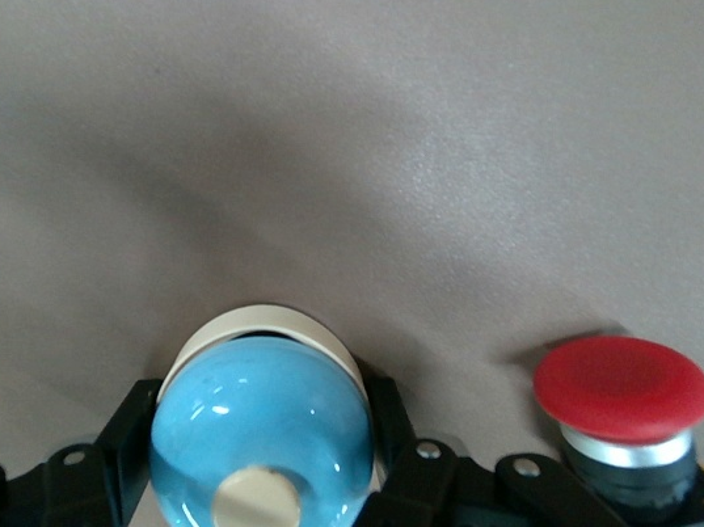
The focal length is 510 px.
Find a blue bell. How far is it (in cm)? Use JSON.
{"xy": [262, 429], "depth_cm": 11.4}
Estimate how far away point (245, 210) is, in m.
0.14
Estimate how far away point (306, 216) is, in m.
0.14
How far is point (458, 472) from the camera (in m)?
0.11
